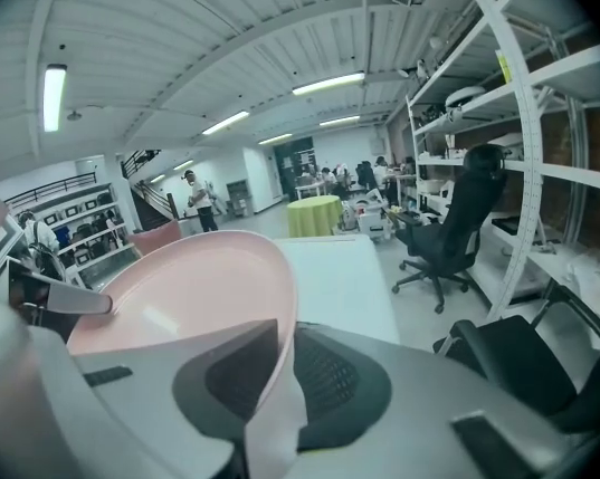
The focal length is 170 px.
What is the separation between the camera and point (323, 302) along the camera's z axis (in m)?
0.318

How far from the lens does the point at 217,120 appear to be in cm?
341.3

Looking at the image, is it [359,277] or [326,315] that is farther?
[359,277]

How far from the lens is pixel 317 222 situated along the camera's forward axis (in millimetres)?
1691

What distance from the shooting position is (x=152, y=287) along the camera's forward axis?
0.467ft

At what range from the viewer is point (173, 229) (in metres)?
1.793

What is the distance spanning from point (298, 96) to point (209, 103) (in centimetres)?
190.0

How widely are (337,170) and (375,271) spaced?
18.699 feet

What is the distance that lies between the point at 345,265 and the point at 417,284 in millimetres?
1409

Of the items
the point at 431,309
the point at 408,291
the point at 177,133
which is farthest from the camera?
the point at 177,133

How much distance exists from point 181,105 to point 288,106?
2.637 meters

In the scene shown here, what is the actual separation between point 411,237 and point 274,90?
12.188 feet

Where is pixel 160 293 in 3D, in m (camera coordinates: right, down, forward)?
(-0.149, 0.059, 0.143)

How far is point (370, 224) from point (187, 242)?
7.300 ft

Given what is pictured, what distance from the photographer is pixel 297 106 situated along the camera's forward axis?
12.498 feet

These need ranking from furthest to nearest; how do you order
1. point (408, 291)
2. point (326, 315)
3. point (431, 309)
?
point (408, 291), point (431, 309), point (326, 315)

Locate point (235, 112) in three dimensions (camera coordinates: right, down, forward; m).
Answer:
(-1.513, -3.109, 3.322)

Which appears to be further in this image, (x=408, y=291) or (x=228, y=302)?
(x=408, y=291)

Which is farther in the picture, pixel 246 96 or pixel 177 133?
pixel 177 133

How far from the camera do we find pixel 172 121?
2573 millimetres

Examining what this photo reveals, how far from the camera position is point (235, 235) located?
0.165 meters

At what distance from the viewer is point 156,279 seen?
14.8cm

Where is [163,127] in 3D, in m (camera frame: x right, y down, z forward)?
(-3.032, -2.561, 2.678)
